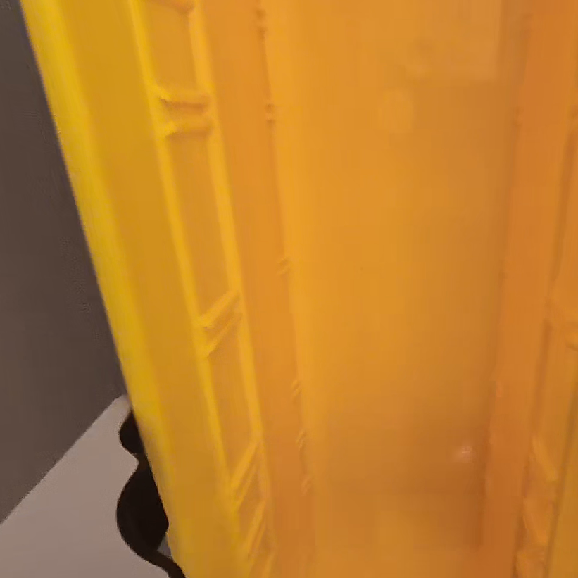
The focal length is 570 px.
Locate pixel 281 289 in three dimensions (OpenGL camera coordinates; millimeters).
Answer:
(-1, -2, -210)

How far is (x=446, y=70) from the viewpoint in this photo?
194mm

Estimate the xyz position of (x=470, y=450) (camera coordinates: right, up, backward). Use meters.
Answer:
(0.077, -0.068, -0.224)

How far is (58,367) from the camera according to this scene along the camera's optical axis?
305 millimetres

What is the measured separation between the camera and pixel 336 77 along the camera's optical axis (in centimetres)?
20.2

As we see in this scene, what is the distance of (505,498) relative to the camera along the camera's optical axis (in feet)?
0.612

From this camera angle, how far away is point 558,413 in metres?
0.138

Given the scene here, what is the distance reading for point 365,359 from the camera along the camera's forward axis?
22.4cm

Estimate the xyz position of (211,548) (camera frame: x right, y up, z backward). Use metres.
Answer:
(-0.021, -0.069, -0.146)

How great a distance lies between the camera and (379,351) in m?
0.222

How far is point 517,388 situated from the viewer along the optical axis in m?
0.176

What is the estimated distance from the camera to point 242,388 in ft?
0.543
